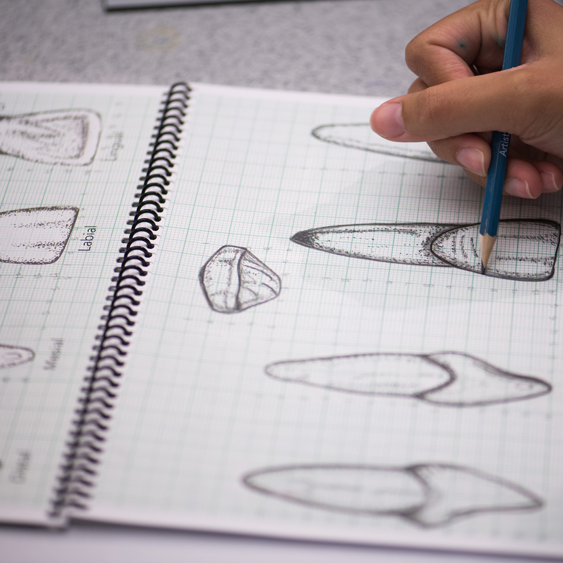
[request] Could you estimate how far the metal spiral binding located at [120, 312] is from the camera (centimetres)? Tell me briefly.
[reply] The distance between the lens and the metal spiral binding located at [120, 312] is 31 cm.
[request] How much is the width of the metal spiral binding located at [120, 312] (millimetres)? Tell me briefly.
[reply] In reality, the metal spiral binding located at [120, 312] is 11 mm wide.
